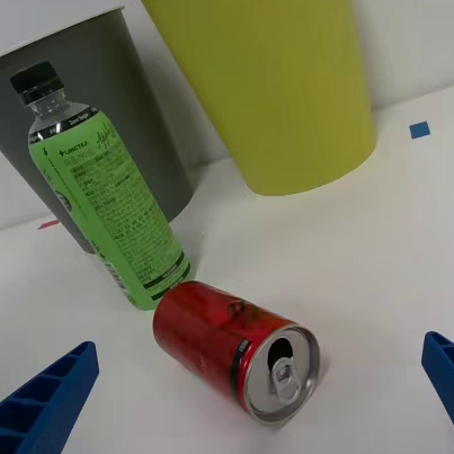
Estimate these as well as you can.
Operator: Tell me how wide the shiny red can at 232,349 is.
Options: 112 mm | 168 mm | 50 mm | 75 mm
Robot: 50 mm
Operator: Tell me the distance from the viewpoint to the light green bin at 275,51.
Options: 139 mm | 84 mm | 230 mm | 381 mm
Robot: 381 mm
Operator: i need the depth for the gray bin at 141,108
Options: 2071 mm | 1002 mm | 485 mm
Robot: 485 mm
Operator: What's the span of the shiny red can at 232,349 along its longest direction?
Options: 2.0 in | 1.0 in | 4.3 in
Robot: 4.3 in
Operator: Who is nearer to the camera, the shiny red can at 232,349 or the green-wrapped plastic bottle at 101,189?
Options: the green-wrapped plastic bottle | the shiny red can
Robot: the shiny red can
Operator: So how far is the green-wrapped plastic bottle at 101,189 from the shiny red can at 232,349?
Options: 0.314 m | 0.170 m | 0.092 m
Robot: 0.170 m
